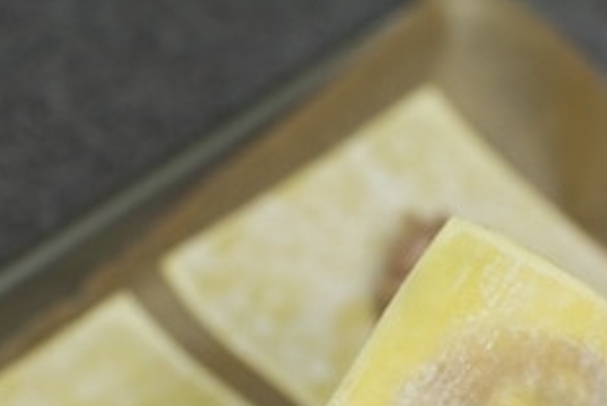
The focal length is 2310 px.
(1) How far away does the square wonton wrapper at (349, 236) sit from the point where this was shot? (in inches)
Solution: 24.3
